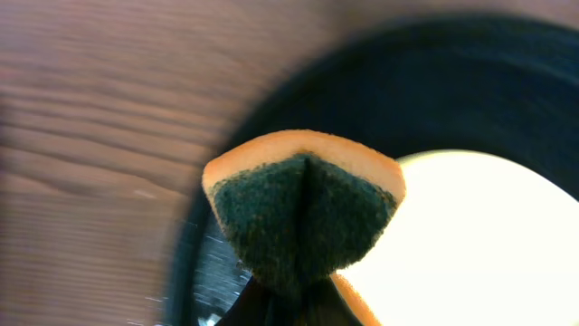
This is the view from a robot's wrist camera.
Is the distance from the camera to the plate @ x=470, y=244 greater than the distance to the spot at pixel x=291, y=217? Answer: yes
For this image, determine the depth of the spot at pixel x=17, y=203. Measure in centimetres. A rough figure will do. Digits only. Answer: 19
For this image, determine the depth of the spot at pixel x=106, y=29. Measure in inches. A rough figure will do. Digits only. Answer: 8
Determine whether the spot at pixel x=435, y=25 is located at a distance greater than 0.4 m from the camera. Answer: no
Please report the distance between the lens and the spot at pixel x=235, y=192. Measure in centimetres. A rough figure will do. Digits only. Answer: 7
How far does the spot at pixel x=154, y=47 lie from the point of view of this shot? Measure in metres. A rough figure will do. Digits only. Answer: 0.20
